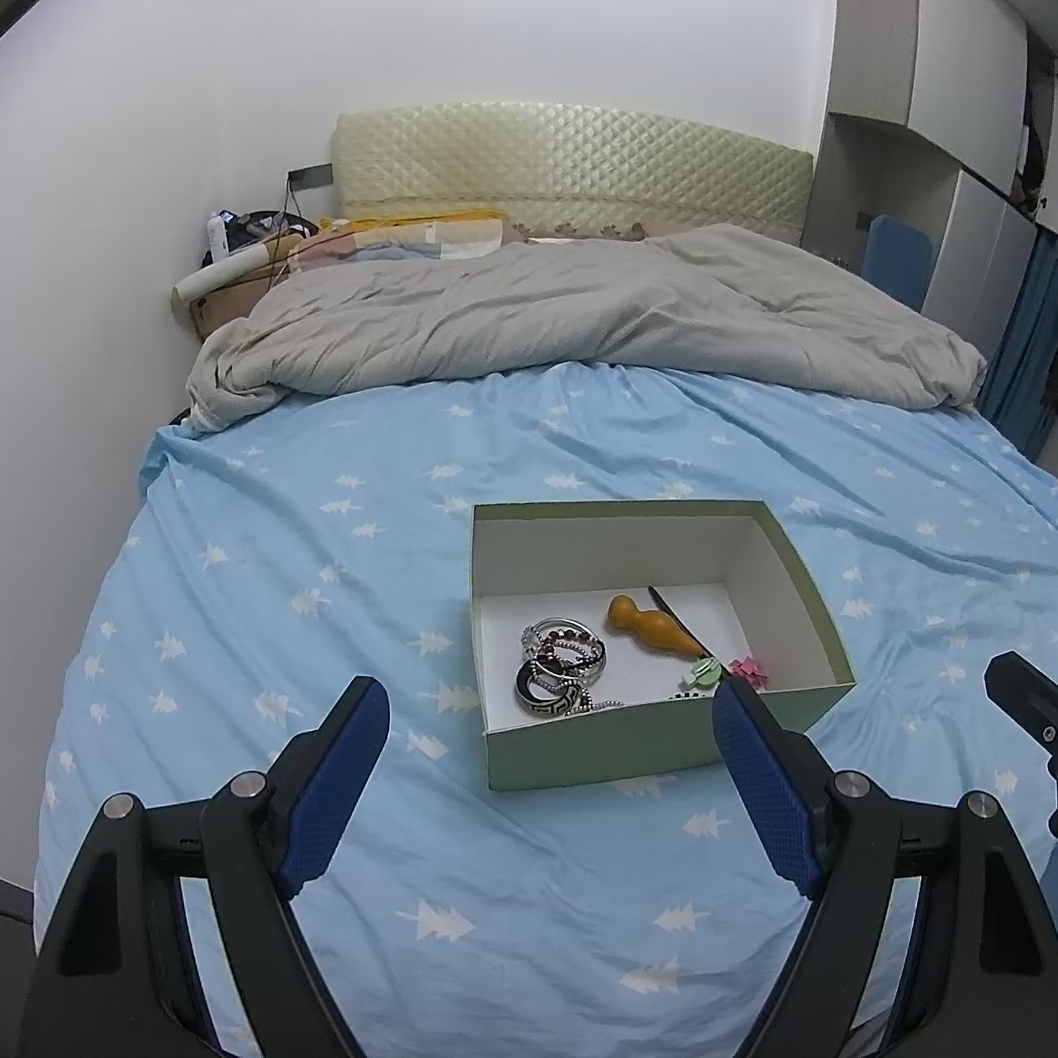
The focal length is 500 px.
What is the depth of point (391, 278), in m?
0.948
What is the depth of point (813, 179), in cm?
139.0
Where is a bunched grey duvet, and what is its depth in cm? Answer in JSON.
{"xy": [561, 318], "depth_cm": 71.9}
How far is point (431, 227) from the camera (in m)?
1.218
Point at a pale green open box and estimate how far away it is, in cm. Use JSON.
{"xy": [601, 762], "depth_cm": 30.1}
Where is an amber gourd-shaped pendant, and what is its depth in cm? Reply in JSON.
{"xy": [646, 625], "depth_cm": 41.2}
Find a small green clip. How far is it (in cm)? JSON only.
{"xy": [703, 672], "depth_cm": 39.2}
